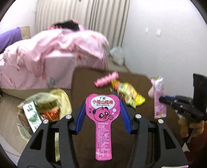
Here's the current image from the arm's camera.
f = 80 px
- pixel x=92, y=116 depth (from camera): 10 cm.
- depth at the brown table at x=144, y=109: 28 cm.
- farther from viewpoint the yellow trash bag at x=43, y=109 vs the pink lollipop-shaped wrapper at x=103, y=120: The yellow trash bag.
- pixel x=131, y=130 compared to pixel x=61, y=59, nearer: Pixel x=131, y=130.
